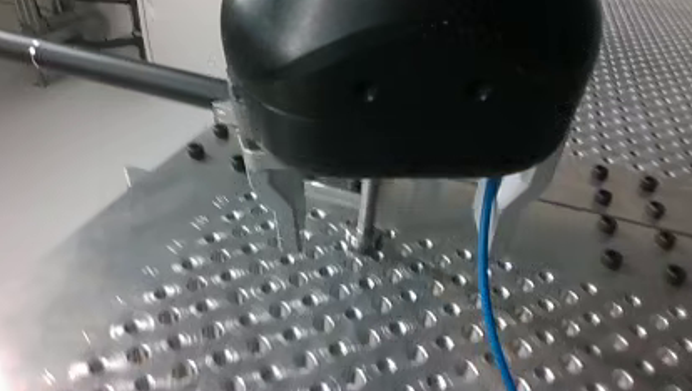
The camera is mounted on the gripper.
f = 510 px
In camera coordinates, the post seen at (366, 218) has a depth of 24.8 centimetres.
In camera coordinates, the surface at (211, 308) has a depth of 21.7 centimetres.
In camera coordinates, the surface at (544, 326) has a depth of 22.2 centimetres.
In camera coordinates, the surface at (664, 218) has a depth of 29.8 centimetres.
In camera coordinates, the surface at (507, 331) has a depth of 21.8 centimetres.
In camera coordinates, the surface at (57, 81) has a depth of 198.4 centimetres.
